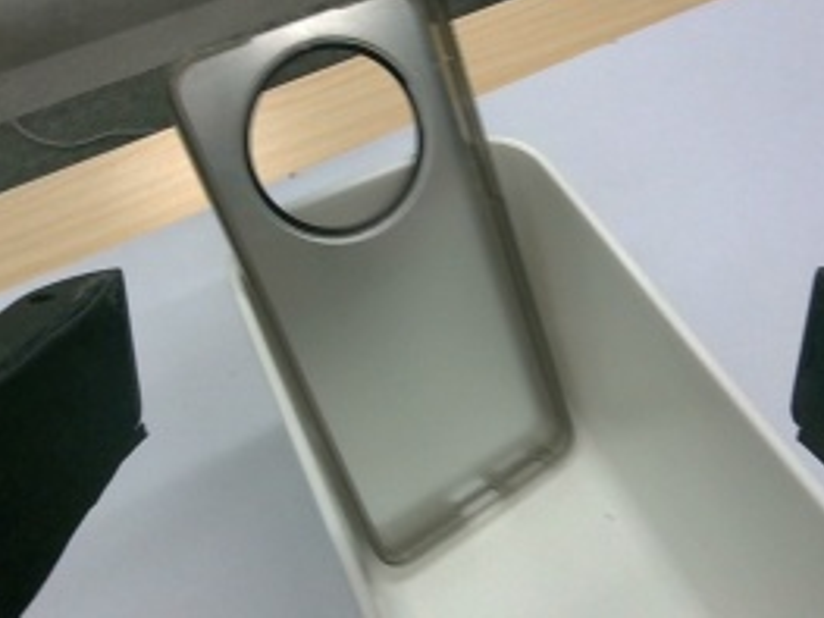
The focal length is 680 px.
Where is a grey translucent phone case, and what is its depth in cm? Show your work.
Position in the image: (393, 309)
Edges: (296, 24), (472, 511)
Span in the image = √((472 - 296)² + (511 - 24)²) = 518 px
Physical span ≈ 16.2 cm
Depth = focal length · physical span / span in the image = 680 · 16.2 / 518 = 21.3 cm
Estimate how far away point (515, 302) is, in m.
0.221
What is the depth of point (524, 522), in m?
0.227
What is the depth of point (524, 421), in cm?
23.1
